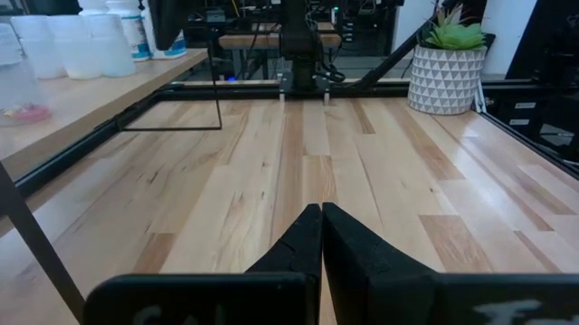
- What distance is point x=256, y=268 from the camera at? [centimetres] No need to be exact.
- 6 centimetres
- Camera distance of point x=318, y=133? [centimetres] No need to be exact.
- 54 centimetres
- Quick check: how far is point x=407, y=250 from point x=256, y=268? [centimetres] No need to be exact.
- 26 centimetres
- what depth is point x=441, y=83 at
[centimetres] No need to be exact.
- 57 centimetres
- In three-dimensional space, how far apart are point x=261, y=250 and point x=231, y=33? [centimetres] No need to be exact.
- 197 centimetres
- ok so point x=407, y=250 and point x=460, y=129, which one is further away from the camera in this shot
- point x=460, y=129
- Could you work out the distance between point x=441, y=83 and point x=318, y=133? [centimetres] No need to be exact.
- 26 centimetres
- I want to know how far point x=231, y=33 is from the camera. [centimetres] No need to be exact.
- 197 centimetres
